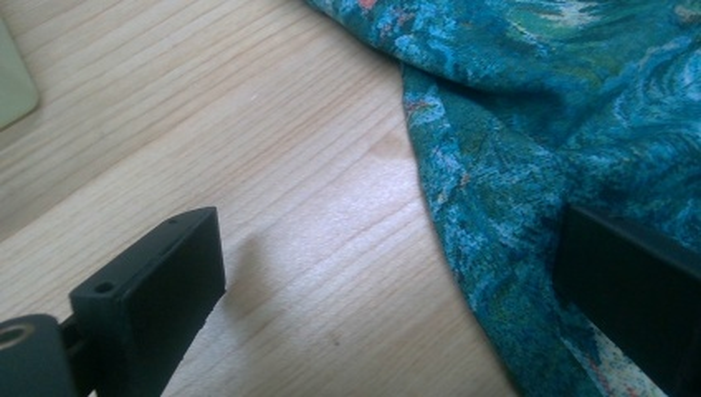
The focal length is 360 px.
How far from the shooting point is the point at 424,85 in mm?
105

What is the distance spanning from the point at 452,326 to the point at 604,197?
0.162 feet

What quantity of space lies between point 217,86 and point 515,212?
0.104m

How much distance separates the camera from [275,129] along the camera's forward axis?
0.390 ft

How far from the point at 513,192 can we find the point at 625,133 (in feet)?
0.110

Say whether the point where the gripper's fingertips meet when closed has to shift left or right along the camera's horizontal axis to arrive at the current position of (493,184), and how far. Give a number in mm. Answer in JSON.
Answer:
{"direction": "right", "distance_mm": 26}

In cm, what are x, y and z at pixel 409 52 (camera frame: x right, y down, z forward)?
(1.7, -4.4, 10.7)

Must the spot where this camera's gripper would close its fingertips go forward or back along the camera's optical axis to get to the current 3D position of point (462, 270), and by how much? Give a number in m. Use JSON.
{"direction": "back", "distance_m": 0.025}

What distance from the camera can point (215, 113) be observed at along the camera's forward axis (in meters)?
0.122

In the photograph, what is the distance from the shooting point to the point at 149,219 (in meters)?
0.112

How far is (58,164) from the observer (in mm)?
119

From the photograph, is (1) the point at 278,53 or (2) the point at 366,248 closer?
(2) the point at 366,248

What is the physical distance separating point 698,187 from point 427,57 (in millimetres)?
73

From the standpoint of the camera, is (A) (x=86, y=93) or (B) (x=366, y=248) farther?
(A) (x=86, y=93)

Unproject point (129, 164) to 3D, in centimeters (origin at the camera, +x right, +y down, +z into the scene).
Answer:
(-7.3, -1.1, 11.8)

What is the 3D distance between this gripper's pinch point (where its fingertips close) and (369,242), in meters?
0.010

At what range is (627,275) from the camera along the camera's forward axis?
6.8 cm

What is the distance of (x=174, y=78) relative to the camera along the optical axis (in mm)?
128

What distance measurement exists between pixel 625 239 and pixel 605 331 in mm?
21

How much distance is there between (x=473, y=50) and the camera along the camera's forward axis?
99 millimetres

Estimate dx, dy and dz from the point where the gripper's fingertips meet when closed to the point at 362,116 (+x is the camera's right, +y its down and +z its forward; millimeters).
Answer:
(-6, -35, 5)

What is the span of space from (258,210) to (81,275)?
56 millimetres

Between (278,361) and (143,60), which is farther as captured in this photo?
(143,60)

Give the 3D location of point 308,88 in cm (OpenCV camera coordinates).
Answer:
(-1.5, -3.8, 12.3)

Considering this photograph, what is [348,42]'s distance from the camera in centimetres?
12.8
